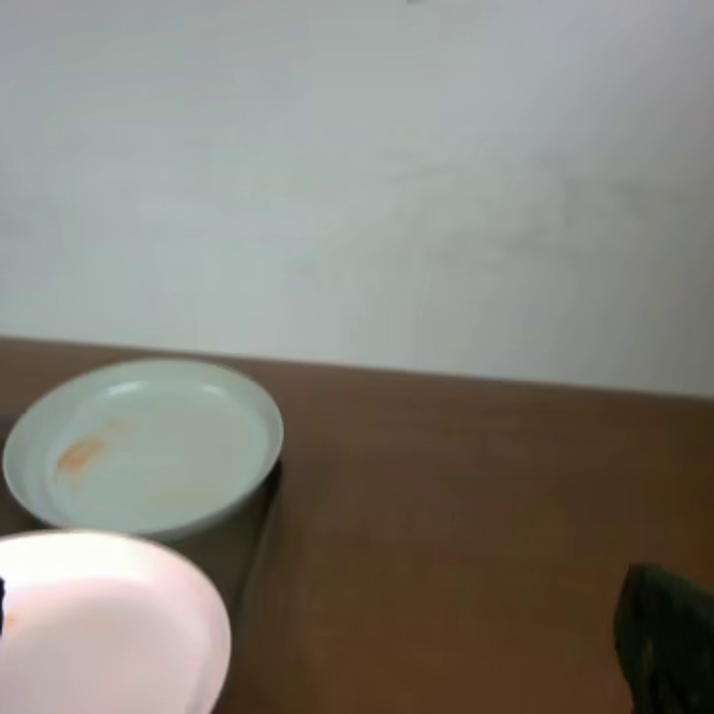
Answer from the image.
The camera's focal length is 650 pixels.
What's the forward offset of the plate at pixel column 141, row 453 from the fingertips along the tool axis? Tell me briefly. About 0.327 metres along the axis.
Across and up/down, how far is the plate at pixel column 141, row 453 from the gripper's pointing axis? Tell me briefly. Go 0.123 metres to the left and 0.191 metres down.
